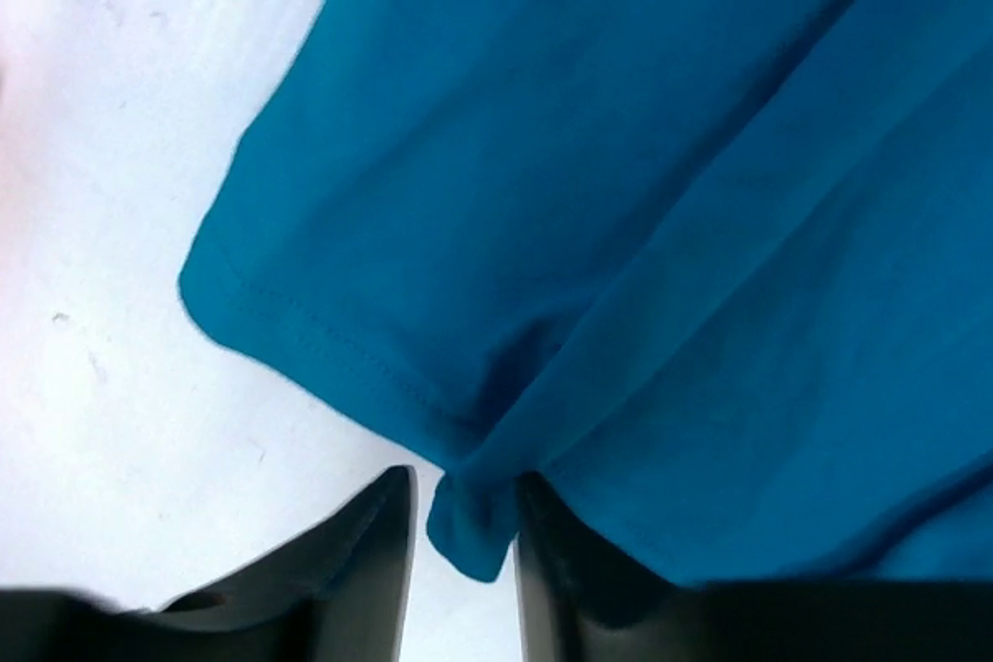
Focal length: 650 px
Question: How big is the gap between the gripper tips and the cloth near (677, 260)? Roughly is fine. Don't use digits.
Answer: seven centimetres

